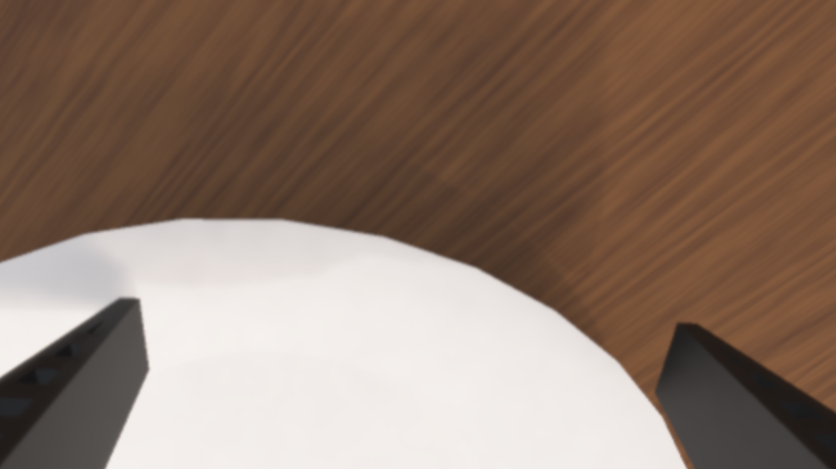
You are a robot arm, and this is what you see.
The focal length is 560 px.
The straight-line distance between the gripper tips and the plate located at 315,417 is 0.049m.
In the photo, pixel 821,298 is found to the right of the gripper.
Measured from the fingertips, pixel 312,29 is 0.065m away.
